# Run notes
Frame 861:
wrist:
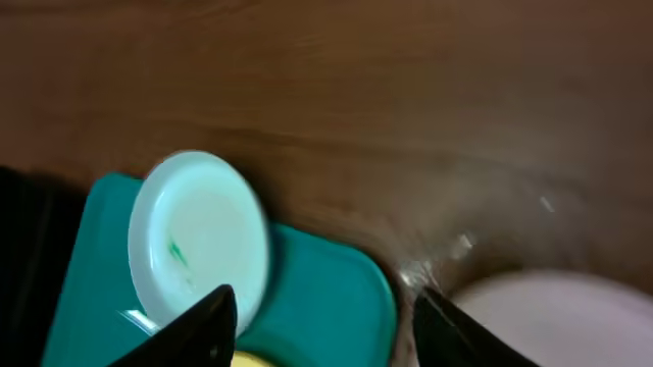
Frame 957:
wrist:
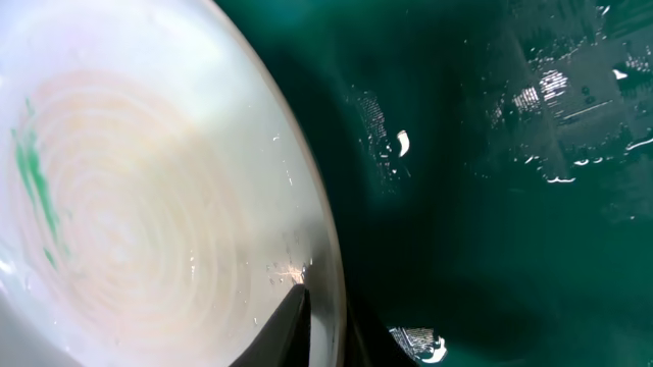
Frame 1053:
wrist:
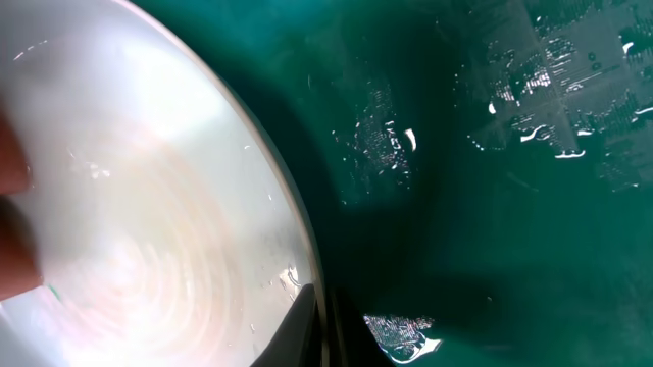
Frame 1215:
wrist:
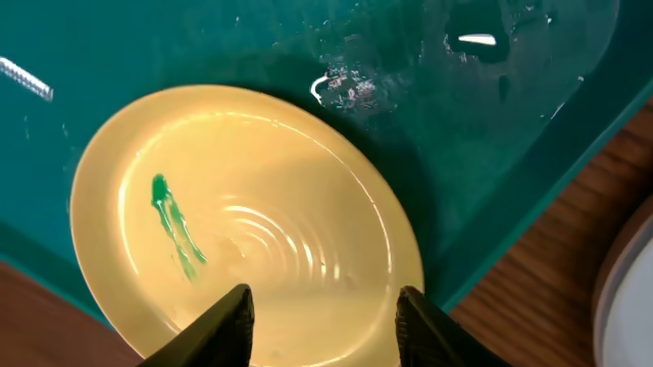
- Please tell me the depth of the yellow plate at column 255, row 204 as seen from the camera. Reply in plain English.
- The yellow plate at column 255, row 204 appears at a camera distance of 17.1 cm.
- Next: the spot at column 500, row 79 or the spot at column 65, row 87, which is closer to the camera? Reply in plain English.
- Of the spot at column 500, row 79 and the spot at column 65, row 87, the lower depth value goes to the spot at column 500, row 79.
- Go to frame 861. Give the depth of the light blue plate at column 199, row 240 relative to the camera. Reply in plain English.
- The distance from the camera to the light blue plate at column 199, row 240 comes out to 34.3 cm.
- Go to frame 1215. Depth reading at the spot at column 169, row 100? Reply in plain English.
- Seen from the camera, the spot at column 169, row 100 lies at a depth of 15.3 cm.
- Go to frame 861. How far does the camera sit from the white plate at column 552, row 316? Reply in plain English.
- The z-distance from the camera to the white plate at column 552, row 316 is 21.7 cm.
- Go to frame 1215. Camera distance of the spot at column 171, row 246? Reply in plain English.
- The camera sees the spot at column 171, row 246 at a depth of 19.0 cm.
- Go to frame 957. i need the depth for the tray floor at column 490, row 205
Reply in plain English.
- Relative to the camera, the tray floor at column 490, row 205 sits at a depth of 7.9 cm.
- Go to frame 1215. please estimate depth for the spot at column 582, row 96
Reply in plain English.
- The distance from the camera to the spot at column 582, row 96 comes out to 12.5 cm.
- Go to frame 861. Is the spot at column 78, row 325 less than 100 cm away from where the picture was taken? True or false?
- True.
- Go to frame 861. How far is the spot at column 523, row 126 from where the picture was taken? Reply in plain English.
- The spot at column 523, row 126 appears at a camera distance of 24.1 cm.
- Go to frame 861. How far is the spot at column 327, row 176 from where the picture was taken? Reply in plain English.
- In camera coordinates, the spot at column 327, row 176 has a depth of 30.4 cm.
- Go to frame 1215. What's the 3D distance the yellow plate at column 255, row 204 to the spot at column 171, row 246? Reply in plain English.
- Taking depth into account, the yellow plate at column 255, row 204 and the spot at column 171, row 246 are 6.1 cm apart.
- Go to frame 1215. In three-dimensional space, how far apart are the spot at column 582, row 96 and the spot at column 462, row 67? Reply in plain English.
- The vector from the spot at column 582, row 96 to the spot at column 462, row 67 has a length of 4.5 cm.
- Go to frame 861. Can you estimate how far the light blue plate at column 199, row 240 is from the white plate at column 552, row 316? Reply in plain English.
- A string stretched from the white plate at column 552, row 316 to the light blue plate at column 199, row 240 would measure 30.9 cm.
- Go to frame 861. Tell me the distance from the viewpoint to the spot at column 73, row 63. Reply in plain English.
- The camera sees the spot at column 73, row 63 at a depth of 53.1 cm.
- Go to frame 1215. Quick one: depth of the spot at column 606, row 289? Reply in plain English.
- The photo places the spot at column 606, row 289 at a depth of 13.6 cm.
